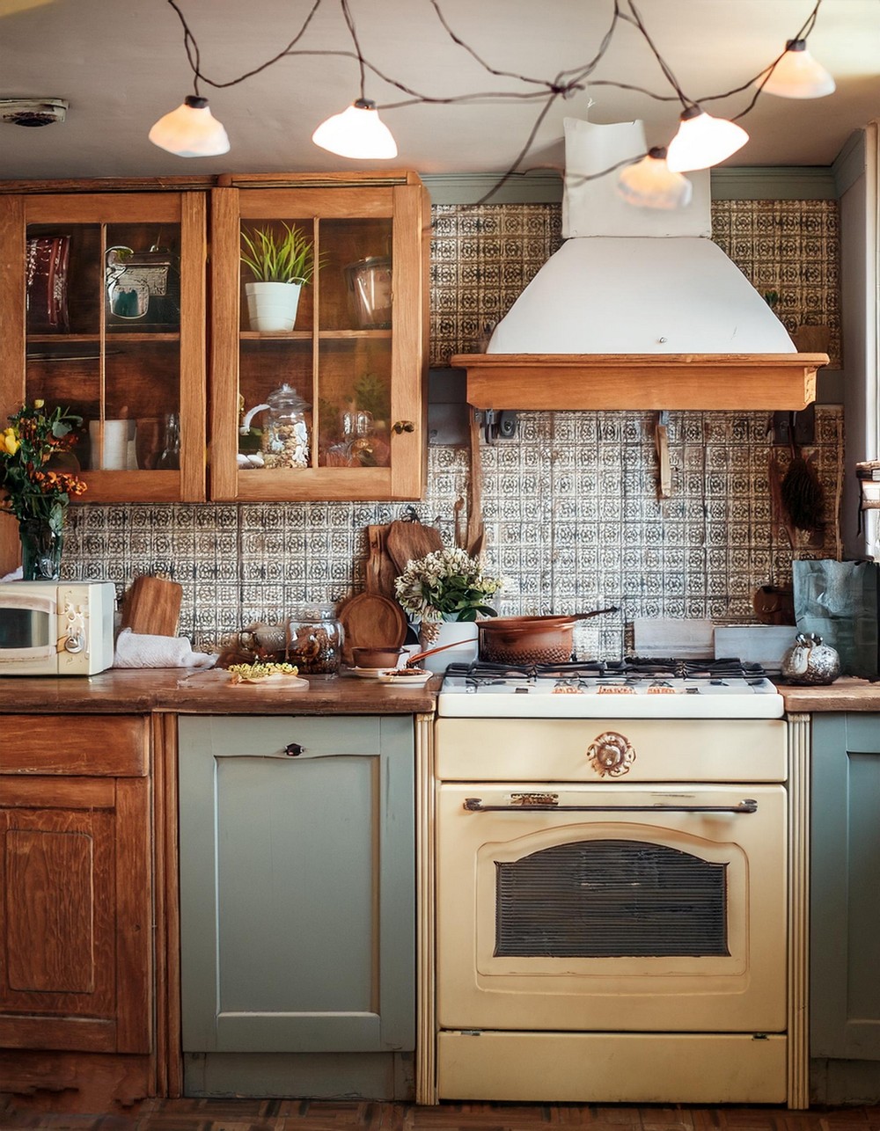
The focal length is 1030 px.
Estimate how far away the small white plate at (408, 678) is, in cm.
244.3
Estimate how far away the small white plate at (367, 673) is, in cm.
249.6
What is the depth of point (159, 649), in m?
2.814
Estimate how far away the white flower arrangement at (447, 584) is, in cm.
273.8
